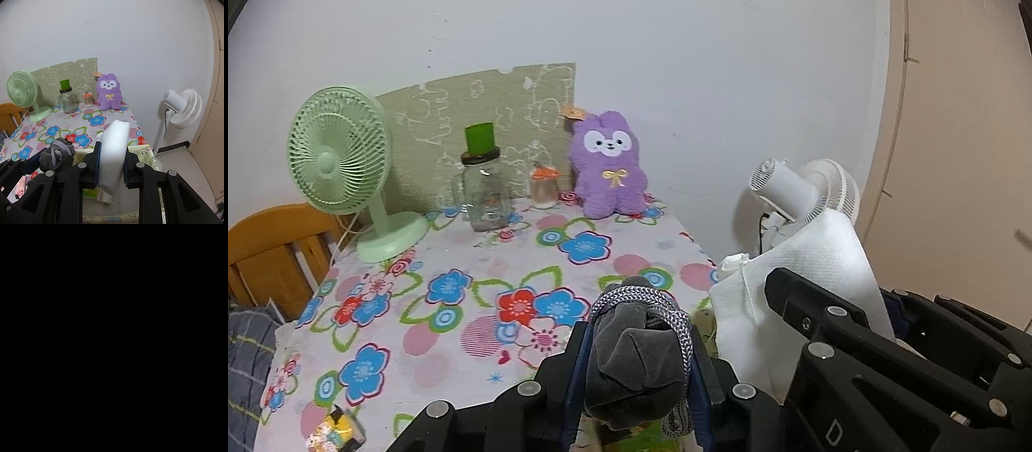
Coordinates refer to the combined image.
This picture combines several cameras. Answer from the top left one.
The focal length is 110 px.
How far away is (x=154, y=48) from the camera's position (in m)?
0.57

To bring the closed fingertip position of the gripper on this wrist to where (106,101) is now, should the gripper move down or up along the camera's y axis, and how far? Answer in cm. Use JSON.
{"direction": "up", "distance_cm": 9.6}

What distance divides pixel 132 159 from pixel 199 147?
4.380ft

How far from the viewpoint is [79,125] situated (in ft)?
1.55

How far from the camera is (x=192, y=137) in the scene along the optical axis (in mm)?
1042

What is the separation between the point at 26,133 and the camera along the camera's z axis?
0.42 meters

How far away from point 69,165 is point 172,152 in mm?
1355

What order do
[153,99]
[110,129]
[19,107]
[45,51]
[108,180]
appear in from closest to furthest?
[108,180] → [110,129] → [19,107] → [45,51] → [153,99]

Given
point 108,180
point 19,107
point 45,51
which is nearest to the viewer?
point 108,180

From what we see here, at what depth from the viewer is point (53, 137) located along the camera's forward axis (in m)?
0.41

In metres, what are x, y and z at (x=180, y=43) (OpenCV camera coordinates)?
(0.503, -0.516, 0.538)

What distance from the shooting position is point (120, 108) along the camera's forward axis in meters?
0.59

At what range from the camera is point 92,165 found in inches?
3.02

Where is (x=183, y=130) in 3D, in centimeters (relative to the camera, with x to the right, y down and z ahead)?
(81.2, 20.2, 98.7)

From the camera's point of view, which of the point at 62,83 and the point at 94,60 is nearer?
the point at 62,83

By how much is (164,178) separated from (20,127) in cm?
74.0

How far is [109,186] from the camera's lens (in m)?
0.08

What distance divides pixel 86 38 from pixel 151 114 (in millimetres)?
722

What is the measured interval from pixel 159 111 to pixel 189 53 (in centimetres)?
56.0

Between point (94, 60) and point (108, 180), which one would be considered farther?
point (94, 60)

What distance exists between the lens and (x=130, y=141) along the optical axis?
1.221 ft

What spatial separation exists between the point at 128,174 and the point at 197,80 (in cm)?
101.6

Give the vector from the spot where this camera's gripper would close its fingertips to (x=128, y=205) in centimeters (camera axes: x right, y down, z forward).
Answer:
(4.0, 16.9, 4.2)

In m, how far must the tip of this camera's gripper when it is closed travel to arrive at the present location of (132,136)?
0.28

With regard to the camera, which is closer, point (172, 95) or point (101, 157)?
point (101, 157)

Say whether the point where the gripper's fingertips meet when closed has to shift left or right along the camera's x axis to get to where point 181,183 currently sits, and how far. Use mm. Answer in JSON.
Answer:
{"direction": "right", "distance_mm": 50}

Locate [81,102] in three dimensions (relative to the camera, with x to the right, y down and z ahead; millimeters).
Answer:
(-208, -68, 704)
